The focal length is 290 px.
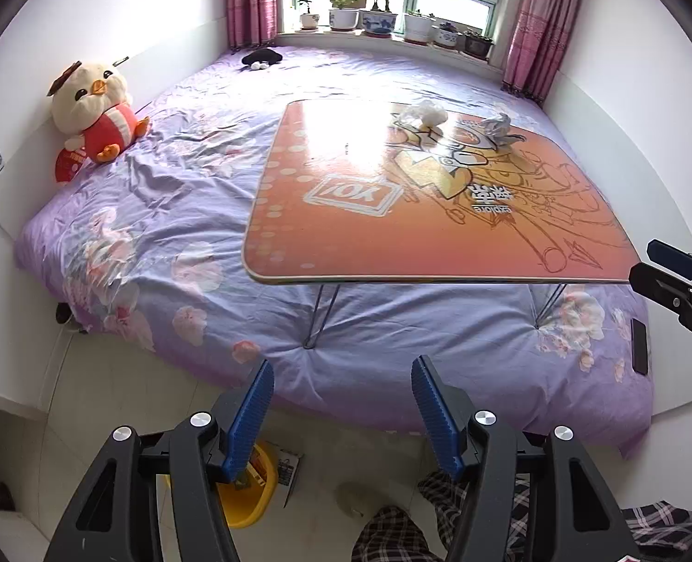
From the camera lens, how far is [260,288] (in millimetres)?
487

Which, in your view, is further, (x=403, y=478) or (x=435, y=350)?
(x=403, y=478)

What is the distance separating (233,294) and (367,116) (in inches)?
14.73

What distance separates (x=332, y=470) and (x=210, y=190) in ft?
2.867

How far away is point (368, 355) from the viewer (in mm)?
443

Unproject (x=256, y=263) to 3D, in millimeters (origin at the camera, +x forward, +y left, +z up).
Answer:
(224, 73, 14)

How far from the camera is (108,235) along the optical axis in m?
0.522

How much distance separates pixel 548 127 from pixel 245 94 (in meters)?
1.546

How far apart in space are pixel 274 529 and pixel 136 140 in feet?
4.749

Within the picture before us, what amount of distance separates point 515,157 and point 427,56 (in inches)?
62.81

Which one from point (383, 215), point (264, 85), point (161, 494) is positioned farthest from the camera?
point (264, 85)

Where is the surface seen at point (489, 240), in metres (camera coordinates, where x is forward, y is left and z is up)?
(0.254, -0.141, 0.041)

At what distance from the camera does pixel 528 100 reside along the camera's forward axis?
4.122 ft

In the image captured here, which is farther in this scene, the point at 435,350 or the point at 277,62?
the point at 277,62

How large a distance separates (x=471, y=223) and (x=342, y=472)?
0.809m

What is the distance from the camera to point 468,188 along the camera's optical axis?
29.9 cm

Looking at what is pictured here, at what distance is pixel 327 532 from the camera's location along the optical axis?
619 millimetres

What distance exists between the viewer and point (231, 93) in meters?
1.020

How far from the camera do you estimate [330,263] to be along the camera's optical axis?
227 mm

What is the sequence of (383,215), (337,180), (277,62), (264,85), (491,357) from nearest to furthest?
1. (383,215)
2. (337,180)
3. (491,357)
4. (264,85)
5. (277,62)

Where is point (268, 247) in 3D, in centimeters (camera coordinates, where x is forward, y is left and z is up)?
(23.4, 6.6, 2.9)

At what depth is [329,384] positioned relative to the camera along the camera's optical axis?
430 mm

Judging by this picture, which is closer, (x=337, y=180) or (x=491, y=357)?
(x=337, y=180)
